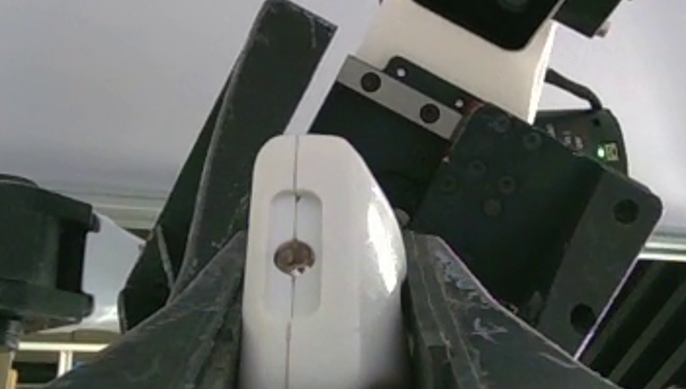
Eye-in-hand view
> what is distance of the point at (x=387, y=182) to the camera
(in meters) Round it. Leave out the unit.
0.26
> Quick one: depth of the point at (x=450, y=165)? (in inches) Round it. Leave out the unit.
10
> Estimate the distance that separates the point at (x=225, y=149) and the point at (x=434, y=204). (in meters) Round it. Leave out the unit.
0.07
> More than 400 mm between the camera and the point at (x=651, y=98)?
yes
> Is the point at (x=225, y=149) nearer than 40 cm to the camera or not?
yes
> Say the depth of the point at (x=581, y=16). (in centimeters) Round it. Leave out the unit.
24
